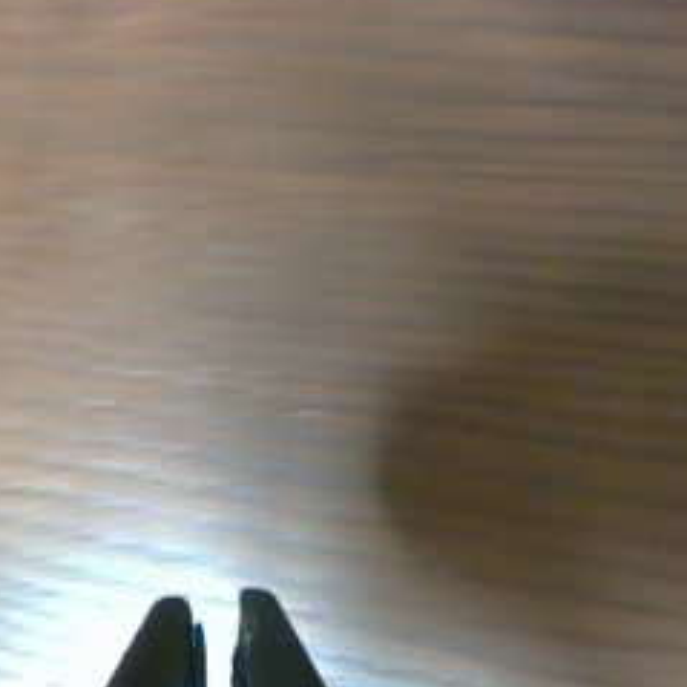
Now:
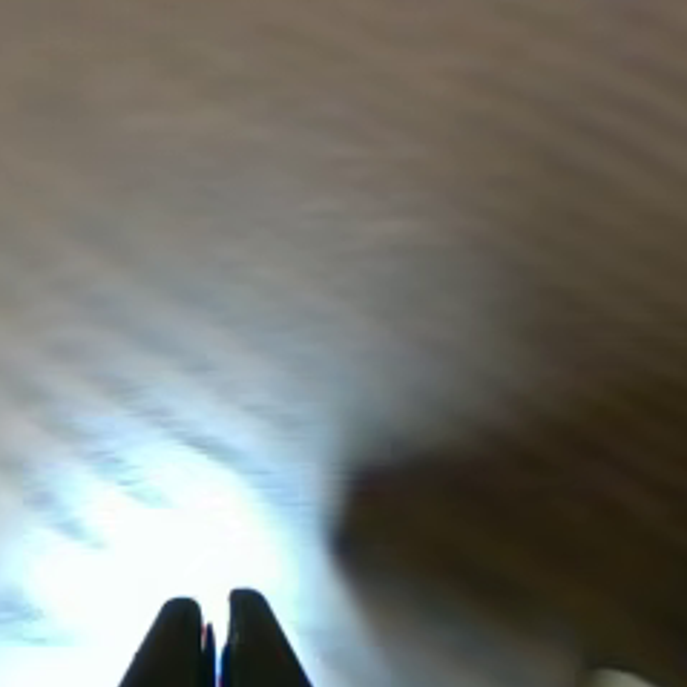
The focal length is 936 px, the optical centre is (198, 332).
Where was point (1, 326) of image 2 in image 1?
out of view
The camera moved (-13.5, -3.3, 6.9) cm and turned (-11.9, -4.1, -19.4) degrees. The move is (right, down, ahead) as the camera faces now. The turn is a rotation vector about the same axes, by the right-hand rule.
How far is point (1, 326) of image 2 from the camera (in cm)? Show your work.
Same point in image 1: out of view, so can't triangulate
Estimated depth ~ 13.6 cm
